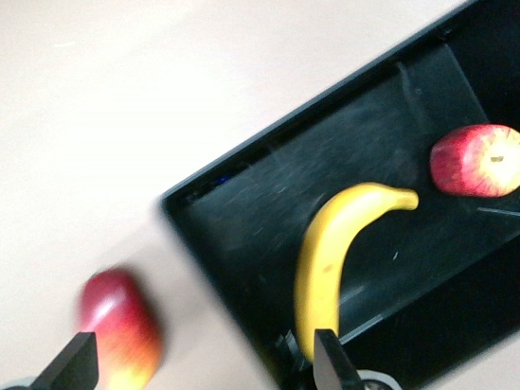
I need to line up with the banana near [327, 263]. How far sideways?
right by 0.098 m
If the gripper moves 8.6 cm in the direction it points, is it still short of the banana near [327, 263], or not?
yes
